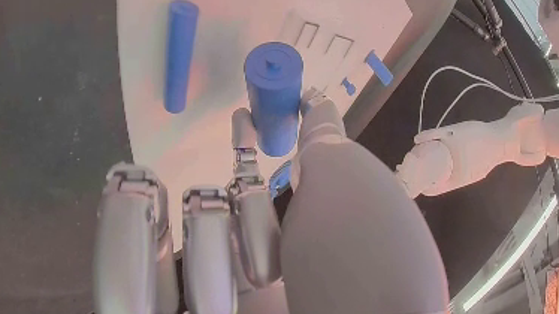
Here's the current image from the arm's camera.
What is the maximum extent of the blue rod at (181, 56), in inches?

2.0 in

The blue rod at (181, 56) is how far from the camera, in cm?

8.4 cm

